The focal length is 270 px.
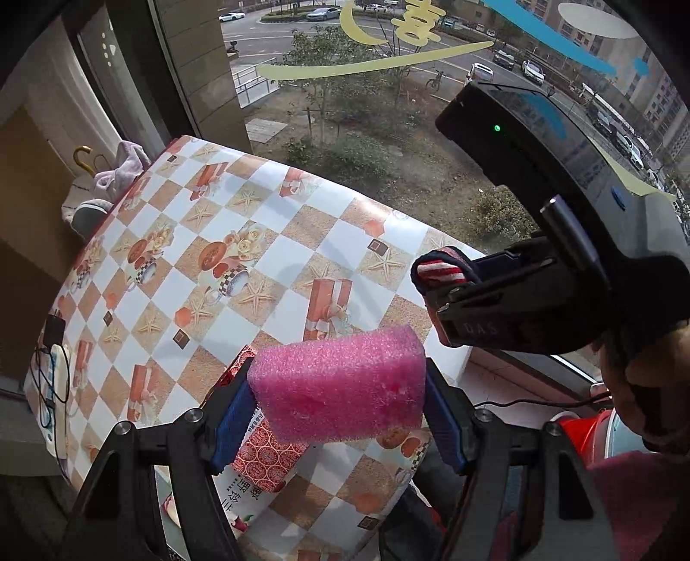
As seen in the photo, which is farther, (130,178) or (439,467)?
(130,178)

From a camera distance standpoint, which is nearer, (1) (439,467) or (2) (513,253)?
(2) (513,253)

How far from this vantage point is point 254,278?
35.5 centimetres

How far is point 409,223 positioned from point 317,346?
12.94 inches

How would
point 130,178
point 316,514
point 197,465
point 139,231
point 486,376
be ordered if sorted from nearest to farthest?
point 197,465 < point 316,514 < point 139,231 < point 130,178 < point 486,376

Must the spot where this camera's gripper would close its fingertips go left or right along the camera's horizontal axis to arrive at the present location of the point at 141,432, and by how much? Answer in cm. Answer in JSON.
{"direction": "left", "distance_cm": 6.7}

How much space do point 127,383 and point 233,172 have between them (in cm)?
40.8

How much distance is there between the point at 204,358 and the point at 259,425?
0.20 metres

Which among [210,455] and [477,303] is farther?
[477,303]

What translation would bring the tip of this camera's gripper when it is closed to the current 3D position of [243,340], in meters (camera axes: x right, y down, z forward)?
(-0.122, 0.024, 0.191)

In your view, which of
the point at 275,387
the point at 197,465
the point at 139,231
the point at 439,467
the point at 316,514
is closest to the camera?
the point at 197,465

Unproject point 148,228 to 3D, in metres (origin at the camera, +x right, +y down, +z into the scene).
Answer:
(-0.358, -0.124, 0.393)

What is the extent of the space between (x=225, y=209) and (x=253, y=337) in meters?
0.23

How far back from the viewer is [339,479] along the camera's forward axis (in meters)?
0.25

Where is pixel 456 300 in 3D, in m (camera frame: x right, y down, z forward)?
(0.066, 0.004, 0.137)

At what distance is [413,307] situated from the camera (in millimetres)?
338

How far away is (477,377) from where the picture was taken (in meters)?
0.82

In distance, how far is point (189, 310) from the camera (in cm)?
33.6

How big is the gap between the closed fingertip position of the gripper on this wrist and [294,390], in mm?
39

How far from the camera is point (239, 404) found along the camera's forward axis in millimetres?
84

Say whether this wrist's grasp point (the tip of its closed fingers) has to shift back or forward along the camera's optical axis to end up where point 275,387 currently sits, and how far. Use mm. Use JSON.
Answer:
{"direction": "back", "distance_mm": 35}

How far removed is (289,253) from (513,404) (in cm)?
96.0

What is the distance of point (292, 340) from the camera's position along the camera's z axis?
32.3 centimetres

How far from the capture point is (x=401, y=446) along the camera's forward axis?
0.872ft

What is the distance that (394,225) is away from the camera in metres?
0.38

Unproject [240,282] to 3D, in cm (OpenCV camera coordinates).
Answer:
(-13.6, -1.6, 35.2)

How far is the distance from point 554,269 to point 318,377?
98 millimetres
